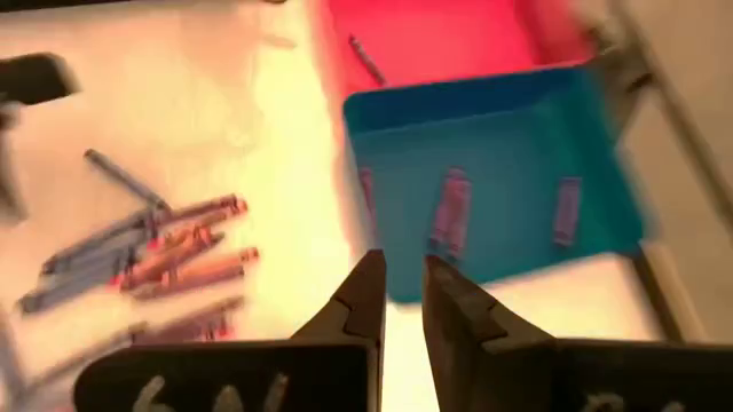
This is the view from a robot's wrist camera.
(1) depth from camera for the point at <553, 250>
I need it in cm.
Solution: 37.7 cm
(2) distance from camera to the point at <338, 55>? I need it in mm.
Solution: 401 mm
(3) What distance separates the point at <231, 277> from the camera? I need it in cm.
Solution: 33.2 cm
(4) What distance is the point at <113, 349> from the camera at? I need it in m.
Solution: 0.296 m
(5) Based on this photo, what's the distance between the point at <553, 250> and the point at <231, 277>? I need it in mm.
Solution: 315 mm
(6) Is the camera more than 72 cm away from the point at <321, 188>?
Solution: no
